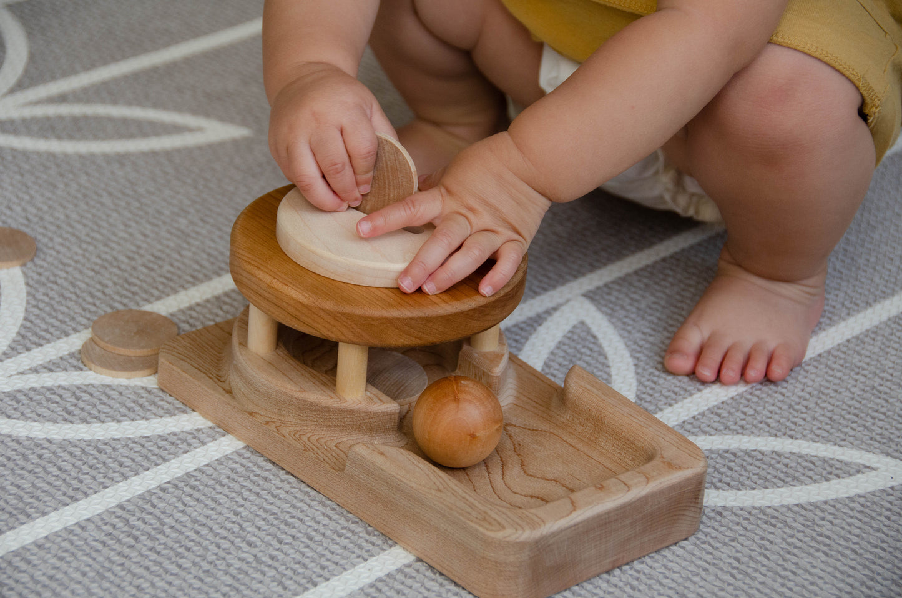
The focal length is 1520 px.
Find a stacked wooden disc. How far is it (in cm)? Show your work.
Location: (127, 343)
Edge pixels: (81, 360), (176, 325)
Span in the image = √((176 − 81)² + (360 − 325)²) = 101 px
Physical span ≈ 5.4 cm
Distance = focal length × physical span ÷ span in the image = 1520 × 5.4 ÷ 101 = 81.3 cm
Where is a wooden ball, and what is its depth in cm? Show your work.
Location: (457, 421)
Edge pixels: (433, 382), (480, 460)
Span in the image = √((480 − 433)² + (460 − 382)²) = 91 px
Physical span ≈ 4.3 cm
Distance = focal length × physical span ÷ span in the image = 1520 × 4.3 ÷ 91 = 71.8 cm
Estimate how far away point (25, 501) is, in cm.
72.2
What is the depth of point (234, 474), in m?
0.75
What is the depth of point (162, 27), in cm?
115.1
